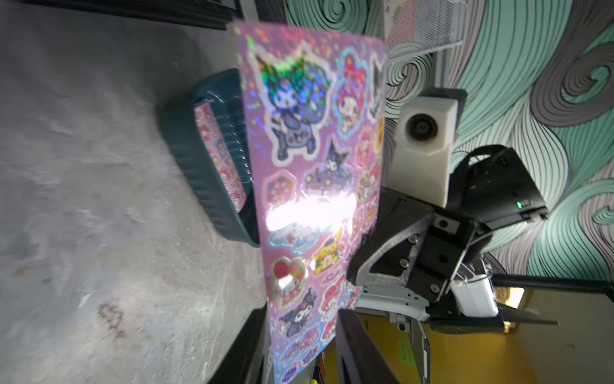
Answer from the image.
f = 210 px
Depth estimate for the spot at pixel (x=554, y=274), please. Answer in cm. 69.0 centimeters.
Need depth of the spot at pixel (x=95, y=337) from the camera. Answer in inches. It's 7.8 inches away.
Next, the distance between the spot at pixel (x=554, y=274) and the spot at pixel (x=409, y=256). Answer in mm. That's roughly 902 millimeters.
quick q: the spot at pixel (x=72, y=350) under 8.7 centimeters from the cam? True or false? false
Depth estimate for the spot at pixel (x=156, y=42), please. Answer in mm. I'd estimate 265 millimeters.
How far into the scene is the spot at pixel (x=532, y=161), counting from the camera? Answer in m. Close to 0.563 meters.
